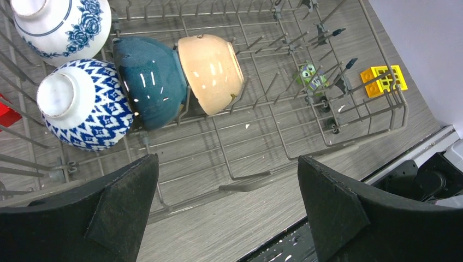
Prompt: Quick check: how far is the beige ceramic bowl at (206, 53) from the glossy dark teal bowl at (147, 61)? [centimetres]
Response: About 7.6 cm

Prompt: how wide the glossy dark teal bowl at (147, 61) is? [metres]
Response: About 0.072 m

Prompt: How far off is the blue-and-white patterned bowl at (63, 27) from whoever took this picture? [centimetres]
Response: About 26.7 cm

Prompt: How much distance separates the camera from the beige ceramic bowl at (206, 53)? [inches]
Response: About 11.8 in

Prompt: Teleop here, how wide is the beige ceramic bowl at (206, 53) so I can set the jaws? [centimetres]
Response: About 7.1 cm

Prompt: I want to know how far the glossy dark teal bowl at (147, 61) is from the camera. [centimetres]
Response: About 26.1 cm

